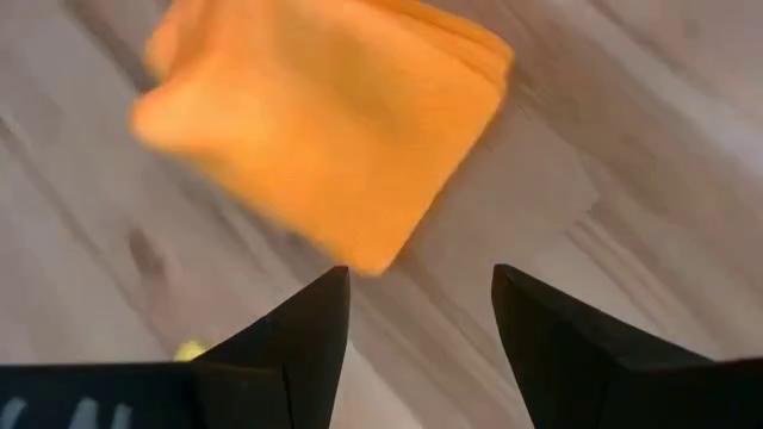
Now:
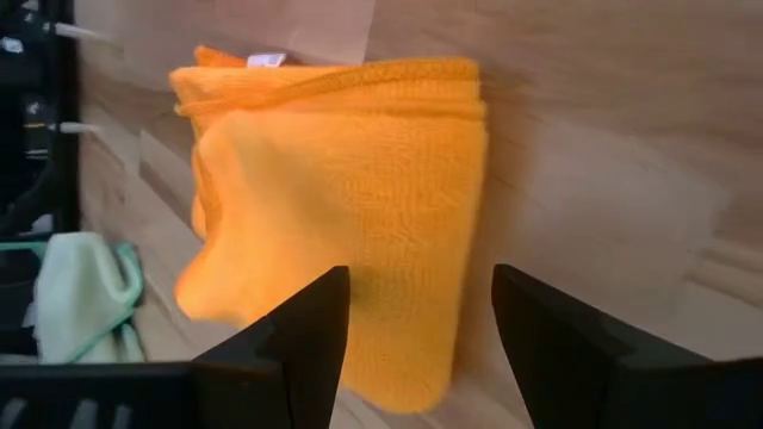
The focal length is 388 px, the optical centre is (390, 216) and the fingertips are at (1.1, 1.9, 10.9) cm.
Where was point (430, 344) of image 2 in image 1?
[390, 240]
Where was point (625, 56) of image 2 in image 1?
[591, 100]
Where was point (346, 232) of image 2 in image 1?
[381, 128]
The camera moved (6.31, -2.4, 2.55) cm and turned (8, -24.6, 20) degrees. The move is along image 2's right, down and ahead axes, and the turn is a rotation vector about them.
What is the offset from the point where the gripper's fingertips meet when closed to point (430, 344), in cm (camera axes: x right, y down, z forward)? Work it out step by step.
Match in image 1: (390, 240)
Lens distortion: small
Corrected for the turn = (390, 240) rotated by (-8, 24.6, -20) degrees = (586, 267)
Disparity in x = 586 - 430 = 156 px
Pixels from centre = 586 - 390 = 196 px
Depth = (focal length · move right - pixels from centre · move ahead) / disparity = (388 · 6.31 - 196 · 2.55) / 156 = (2448.28 - 499.8) / 156 = 1948.48 / 156 = 12.5 cm
Right of the camera = (x - centre x) · depth / focal length = (430 - 390) · 12.5 / 388 = 1.3 cm
Down from the camera = (y - centre y) · depth / focal length = (344 - 216) · 12.5 / 388 = 4.1 cm
From the fingertips = (right, down, depth) - fingertips = (1.3, 4.1, 12.5) - (1.1, 1.9, 10.9) = (0.2, 2.2, 1.6) cm
Between the fingers? no
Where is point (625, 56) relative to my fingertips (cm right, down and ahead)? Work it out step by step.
Match in image 1: (591, 100)
Lens distortion: small
Corrected for the turn = (591, 100) rotated by (-8, 24.6, -20) degrees = (787, 10)
Disparity in x = 787 - 625 = 162 px
Pixels from centre = 787 - 390 = 397 px
Depth = (focal length · move right - pixels from centre · move ahead) / disparity = (388 · 6.31 - 397 · 2.55) / 162 = (2448.28 - 1012.35) / 162 = 1435.93 / 162 = 8.9 cm
Right of the camera = (x - centre x) · depth / focal length = (625 - 390) · 8.9 / 388 = 5.4 cm
Down from the camera = (y - centre y) · depth / focal length = (56 - 216) · 8.9 / 388 = -3.7 cm
From the fingertips = (right, down, depth) - fingertips = (5.4, -3.7, 8.9) - (1.1, 1.9, 10.9) = (4.3, -5.6, -2.0) cm
Between the fingers? no
